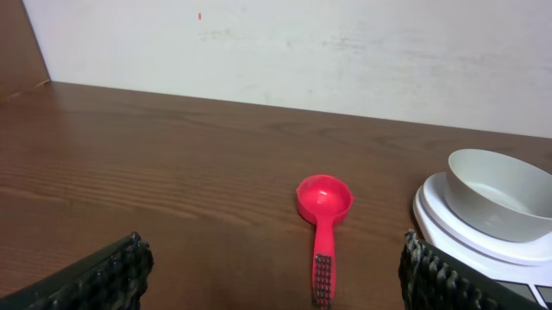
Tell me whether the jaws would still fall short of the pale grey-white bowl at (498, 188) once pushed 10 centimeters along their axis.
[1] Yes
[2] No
1

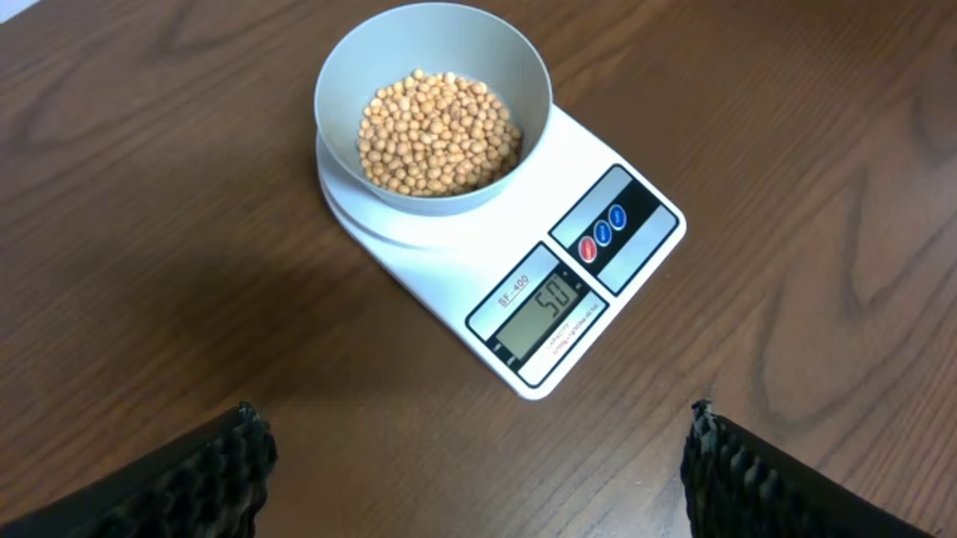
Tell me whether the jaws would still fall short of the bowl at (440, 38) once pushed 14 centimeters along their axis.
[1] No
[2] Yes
2

